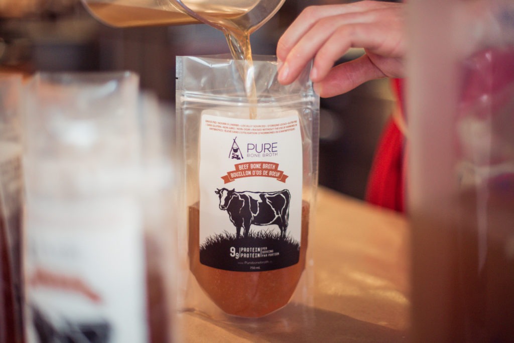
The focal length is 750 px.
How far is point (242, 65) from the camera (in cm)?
77.2
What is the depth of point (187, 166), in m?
0.77
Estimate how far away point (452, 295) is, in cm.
50.1
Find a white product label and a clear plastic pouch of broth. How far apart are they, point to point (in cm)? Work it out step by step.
White product label: pixel (250, 192), depth ≈ 73.3 cm
Clear plastic pouch of broth: pixel (246, 186), depth ≈ 73.2 cm
Difference across the image ≈ 0.7 cm
Depth difference = 73.3 − 73.2 = 0.1 cm
Straight-line distance = √(difference across the image² + depth difference²) = √(0.7² + 0.1²) = 0.7 cm
